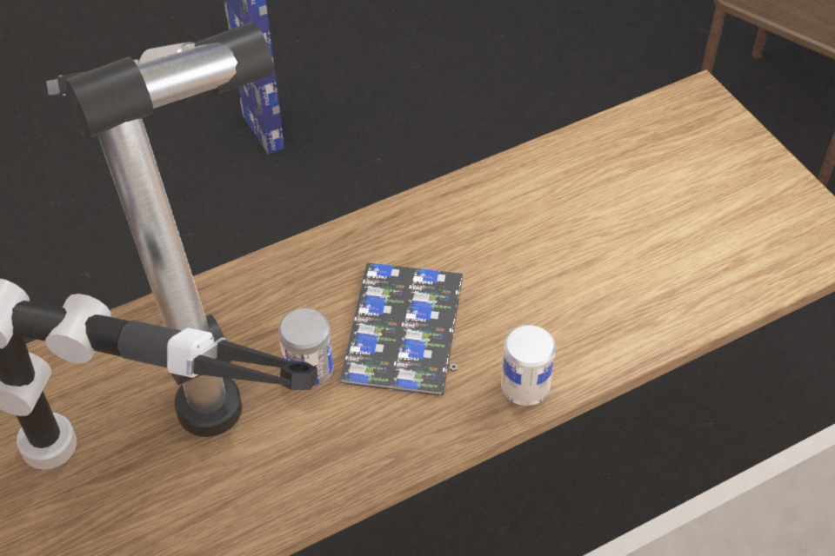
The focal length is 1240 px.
(1) Calculate the distance from the nut @ (299, 375) to the can @ (527, 365). Give it in meters. Answer in JSON.
Solution: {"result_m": 0.42}
(2) Calculate the distance from pixel (67, 108) to the book @ (403, 329). Give it in meters. Answer in JSON.
Solution: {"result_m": 1.93}
(3) Calculate the distance from pixel (344, 340) to pixel (511, 86). Give it in meters. Answer in JSON.
Solution: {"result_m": 1.79}
(4) Calculate the distance from pixel (525, 69) to pixel (27, 416). Give it in meters. Answer in JSON.
Solution: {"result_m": 2.22}
(5) Calculate the distance from pixel (519, 339) to pixel (390, 308). Give it in meters. Answer in JSON.
Solution: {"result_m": 0.25}
(6) How much distance separates the camera from the can @ (527, 365) (meters)? Answer in JSON.
Solution: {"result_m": 1.76}
(7) In terms of distance to the camera, which is greater: pixel (511, 86) or the nut @ (299, 375)? Answer in JSON.
Solution: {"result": "pixel (511, 86)"}
